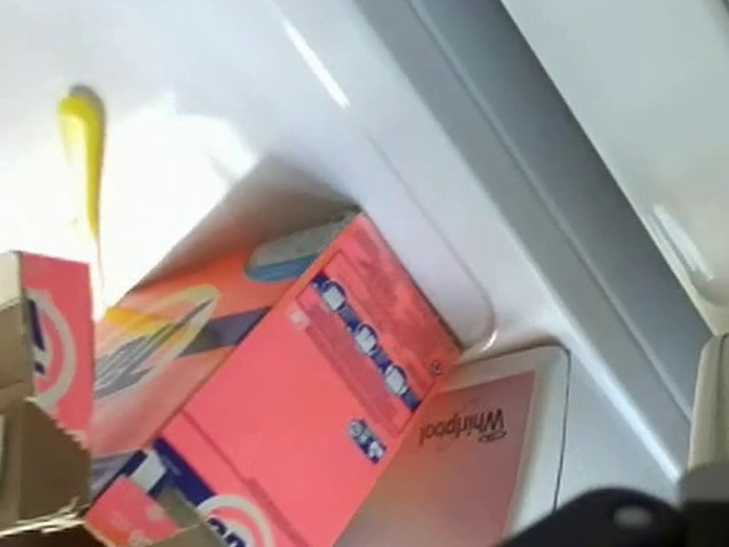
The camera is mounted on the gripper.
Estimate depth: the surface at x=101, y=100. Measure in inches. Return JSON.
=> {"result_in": 24.5}
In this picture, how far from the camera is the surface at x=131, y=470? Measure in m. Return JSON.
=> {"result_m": 0.447}
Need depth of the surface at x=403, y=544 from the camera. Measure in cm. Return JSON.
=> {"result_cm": 58.2}
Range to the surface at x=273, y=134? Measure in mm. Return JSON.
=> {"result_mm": 578}
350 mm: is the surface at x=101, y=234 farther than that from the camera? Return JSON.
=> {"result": true}
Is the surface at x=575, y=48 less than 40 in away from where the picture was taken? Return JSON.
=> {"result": true}
